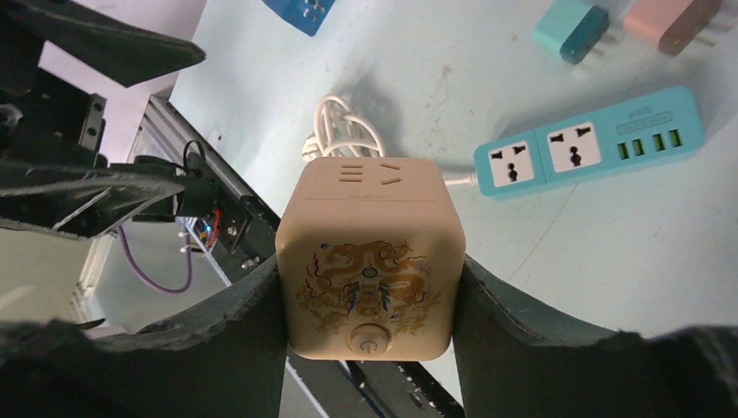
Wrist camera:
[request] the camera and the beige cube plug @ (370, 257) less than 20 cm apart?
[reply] Yes
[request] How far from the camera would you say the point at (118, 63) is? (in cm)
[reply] Roughly 24.7 cm.
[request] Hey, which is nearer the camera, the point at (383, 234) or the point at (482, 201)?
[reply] The point at (383, 234) is nearer the lens.
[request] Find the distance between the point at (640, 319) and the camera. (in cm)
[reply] Roughly 29.0 cm.
